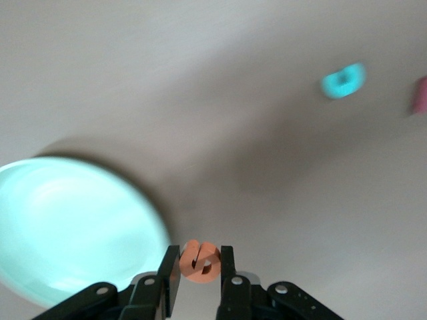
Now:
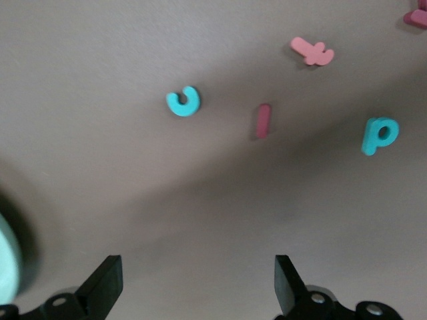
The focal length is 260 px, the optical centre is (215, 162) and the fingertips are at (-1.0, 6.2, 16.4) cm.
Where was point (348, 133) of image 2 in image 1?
out of view
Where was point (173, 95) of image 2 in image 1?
[335, 74]
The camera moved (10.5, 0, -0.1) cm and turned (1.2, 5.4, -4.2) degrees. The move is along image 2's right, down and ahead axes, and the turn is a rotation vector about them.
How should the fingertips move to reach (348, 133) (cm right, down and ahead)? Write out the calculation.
Same point in image 1: out of view, so can't triangulate
Depth: about 22.4 cm
Right of the camera: about 11.6 cm
Down from the camera: about -2.6 cm
From the fingertips = (right, down, depth) - fingertips = (11.6, -2.6, 22.4) - (-1.0, 6.2, 16.4) = (12.6, -8.8, 6.0) cm
Would closing now pinch that exact spot? no
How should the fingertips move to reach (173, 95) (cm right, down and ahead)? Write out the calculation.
Same point in image 1: (335, 74)
Lens distortion: small
Corrected for the turn = (335, 74) rotated by (-1.2, -5.4, 4.2) degrees = (311, 91)
Parallax in x = 311 - 173 = 138 px
Pixels from centre = 311 - 215 = 96 px
Depth = (focal length * move right - pixels from centre * move ahead) / parallax = (260 * 10.5 - 96 * (-0.1)) / 138 = (2730 - (-9.6)) / 138 = 2739.6 / 138 = 19.9 cm
Right of the camera = (x - centre x) * depth / focal length = (173 - 215) * 19.9 / 260 = -3.2 cm
Down from the camera = (y - centre y) * depth / focal length = (95 - 162) * 19.9 / 260 = -5.1 cm
From the fingertips = (right, down, depth) - fingertips = (-3.2, -5.1, 19.9) - (-1.0, 6.2, 16.4) = (-2.2, -11.3, 3.5) cm
Would closing now pinch that exact spot? no
